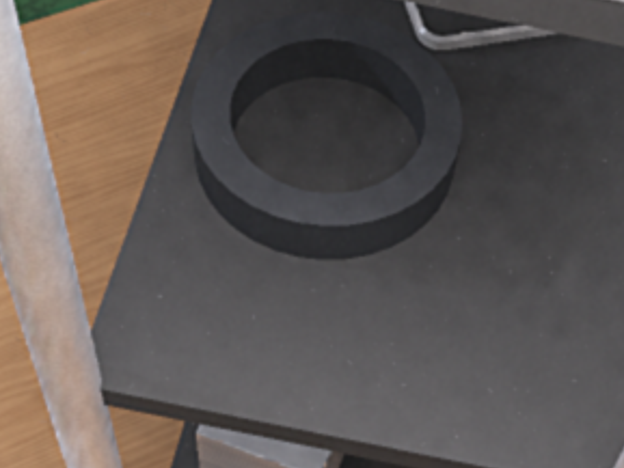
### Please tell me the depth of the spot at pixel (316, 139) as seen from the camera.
21.5 inches.

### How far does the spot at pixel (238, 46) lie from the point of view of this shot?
Approximately 21.3 inches.

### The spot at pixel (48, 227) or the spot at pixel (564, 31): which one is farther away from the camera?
That would be the spot at pixel (48, 227).

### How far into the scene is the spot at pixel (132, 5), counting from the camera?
The depth is 36.1 inches.

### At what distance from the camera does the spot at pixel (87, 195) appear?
That's 32.7 inches.

